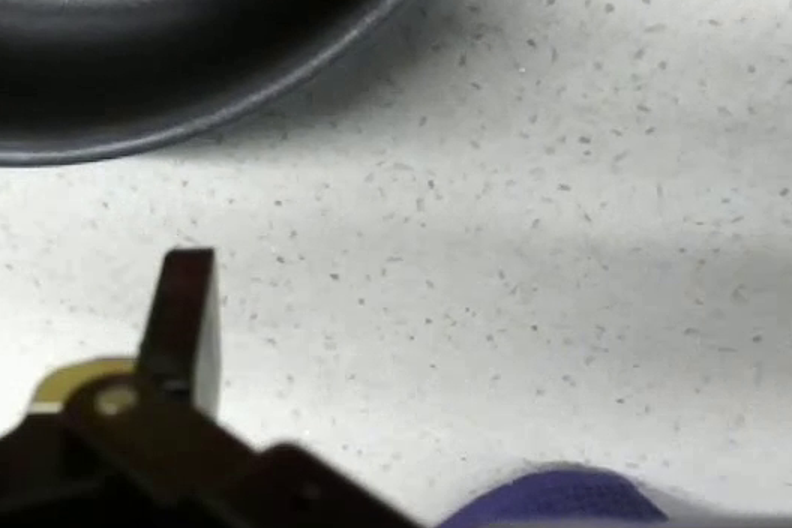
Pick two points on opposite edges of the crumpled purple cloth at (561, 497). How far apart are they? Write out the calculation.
True size ≈ 5.9 cm
Edge pixels: (457, 508), (644, 490)
Apparent size = √((644 - 457)² + (508 - 490)²) = 188 px
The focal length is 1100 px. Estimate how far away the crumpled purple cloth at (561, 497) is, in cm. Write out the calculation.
Depth = focal length × true size / apparent size = 1100 × 5.9 / 188 = 34.5 cm
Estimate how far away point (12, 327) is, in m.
0.364
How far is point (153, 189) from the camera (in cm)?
33.5
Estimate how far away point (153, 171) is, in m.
0.333
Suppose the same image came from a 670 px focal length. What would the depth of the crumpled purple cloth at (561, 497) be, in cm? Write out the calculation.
Depth = focal length × true size / apparent size = 670 × 5.9 / 188 = 21.0 cm
